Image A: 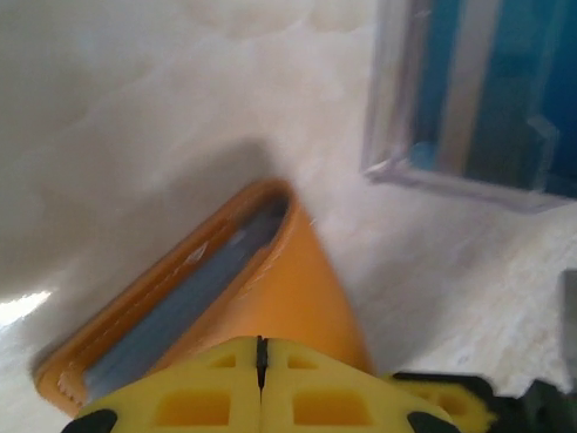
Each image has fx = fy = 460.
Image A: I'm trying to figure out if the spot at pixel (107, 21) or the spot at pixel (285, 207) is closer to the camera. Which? spot at pixel (107, 21)
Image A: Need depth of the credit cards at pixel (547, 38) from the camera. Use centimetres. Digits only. 12
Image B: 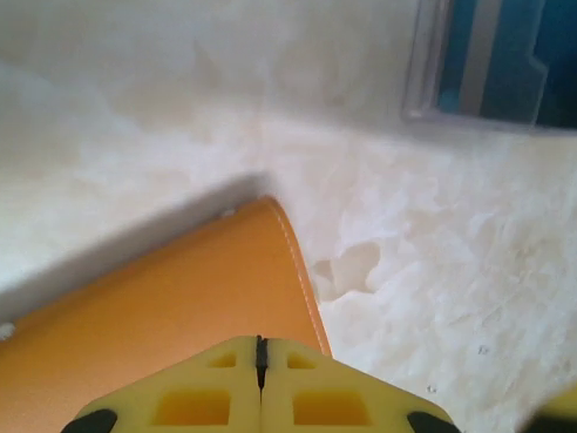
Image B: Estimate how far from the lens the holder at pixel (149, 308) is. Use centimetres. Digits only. 13
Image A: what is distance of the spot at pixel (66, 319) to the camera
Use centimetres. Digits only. 10
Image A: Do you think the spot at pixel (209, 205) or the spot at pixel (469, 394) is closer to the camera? spot at pixel (209, 205)
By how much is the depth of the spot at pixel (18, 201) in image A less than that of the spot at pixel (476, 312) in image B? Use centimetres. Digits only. 21
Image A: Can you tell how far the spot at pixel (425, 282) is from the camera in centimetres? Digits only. 22
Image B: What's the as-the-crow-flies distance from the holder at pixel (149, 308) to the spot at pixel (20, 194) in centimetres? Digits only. 5
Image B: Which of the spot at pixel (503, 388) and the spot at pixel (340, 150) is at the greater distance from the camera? spot at pixel (503, 388)
